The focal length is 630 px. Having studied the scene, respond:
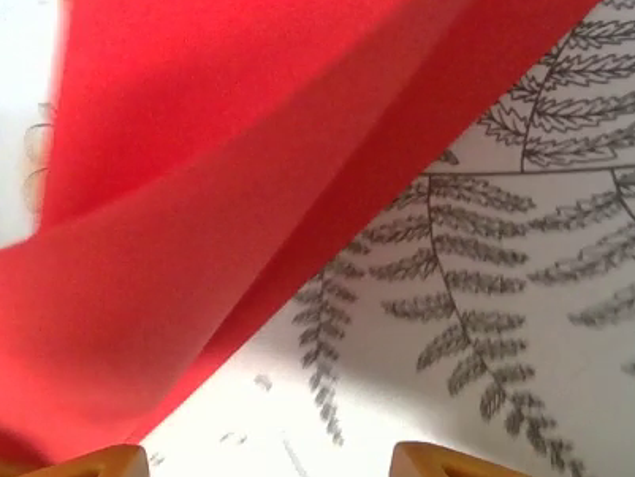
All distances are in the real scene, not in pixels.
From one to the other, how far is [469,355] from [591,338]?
1.8cm

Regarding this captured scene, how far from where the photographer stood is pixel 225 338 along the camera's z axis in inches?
4.50

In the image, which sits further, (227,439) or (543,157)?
(227,439)

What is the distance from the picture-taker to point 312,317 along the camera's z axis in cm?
10.9

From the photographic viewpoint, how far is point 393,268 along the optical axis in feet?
0.334

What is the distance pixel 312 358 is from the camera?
4.35 inches

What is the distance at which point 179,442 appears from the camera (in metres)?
0.126

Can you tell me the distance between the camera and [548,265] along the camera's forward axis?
0.093 meters

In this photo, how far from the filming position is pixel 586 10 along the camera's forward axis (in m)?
0.085

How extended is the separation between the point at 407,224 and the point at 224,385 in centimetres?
4.8

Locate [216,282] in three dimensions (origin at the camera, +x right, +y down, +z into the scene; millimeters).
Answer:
(-16, 7, 97)

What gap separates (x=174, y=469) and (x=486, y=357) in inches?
2.75

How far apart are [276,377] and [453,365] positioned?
1.28 inches

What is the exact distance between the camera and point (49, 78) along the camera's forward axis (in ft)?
0.401

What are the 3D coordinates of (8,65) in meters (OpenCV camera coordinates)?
(-0.065, -0.036, 0.126)

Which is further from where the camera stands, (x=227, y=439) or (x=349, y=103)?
(x=227, y=439)
